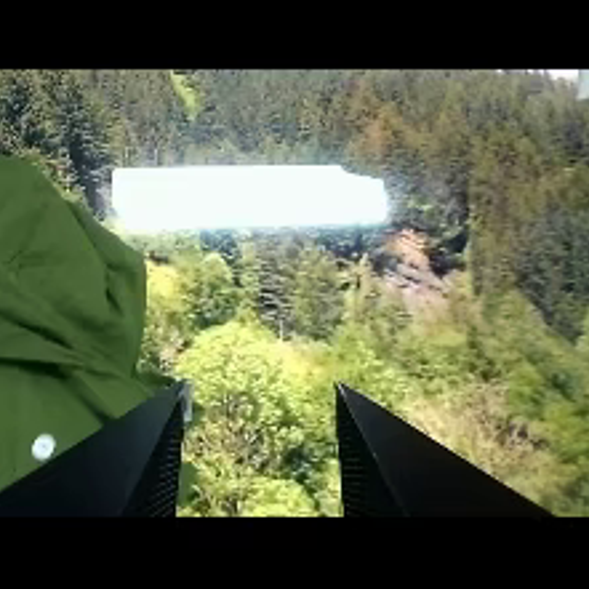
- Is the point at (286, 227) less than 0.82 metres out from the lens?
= yes
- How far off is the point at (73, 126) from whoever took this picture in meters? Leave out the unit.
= 0.476
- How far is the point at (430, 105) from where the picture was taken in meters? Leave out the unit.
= 0.540
